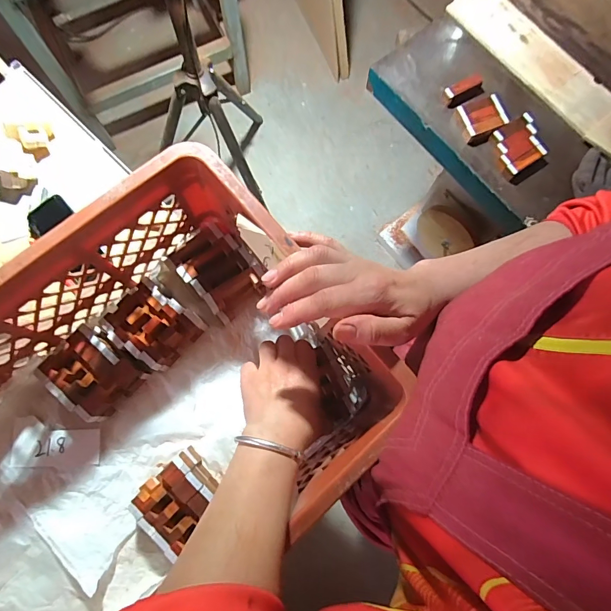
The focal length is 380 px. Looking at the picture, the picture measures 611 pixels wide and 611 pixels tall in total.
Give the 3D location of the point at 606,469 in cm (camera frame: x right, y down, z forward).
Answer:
(12.6, 7.0, 16.0)

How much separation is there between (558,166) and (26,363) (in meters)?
0.924

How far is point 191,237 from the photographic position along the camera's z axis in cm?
47.9

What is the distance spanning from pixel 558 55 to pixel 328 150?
96.1cm

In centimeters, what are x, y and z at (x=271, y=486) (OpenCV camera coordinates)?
(-2.8, 14.8, 29.8)

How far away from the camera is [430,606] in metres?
0.215

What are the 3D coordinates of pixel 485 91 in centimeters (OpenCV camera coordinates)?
(35.1, -41.6, 81.1)

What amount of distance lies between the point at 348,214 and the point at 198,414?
1291 millimetres

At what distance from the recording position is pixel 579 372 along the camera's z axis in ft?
0.663

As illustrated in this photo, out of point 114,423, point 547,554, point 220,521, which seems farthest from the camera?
point 114,423

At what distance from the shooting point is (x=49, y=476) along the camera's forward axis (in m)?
0.428

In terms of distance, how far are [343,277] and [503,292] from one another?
0.121 meters

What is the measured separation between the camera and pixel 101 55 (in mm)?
1770

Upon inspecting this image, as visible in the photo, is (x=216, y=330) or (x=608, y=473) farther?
(x=216, y=330)

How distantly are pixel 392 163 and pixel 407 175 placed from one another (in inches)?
3.18

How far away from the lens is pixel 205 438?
454 millimetres

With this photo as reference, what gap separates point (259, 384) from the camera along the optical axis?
1.326 ft

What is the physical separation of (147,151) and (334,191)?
0.818 m

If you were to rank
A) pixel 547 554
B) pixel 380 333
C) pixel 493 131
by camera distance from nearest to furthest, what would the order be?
1. pixel 547 554
2. pixel 380 333
3. pixel 493 131

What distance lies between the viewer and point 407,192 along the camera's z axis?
5.345ft

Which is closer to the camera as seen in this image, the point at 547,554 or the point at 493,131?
the point at 547,554

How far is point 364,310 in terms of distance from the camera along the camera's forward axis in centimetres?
31.6

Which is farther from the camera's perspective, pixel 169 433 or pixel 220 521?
pixel 169 433
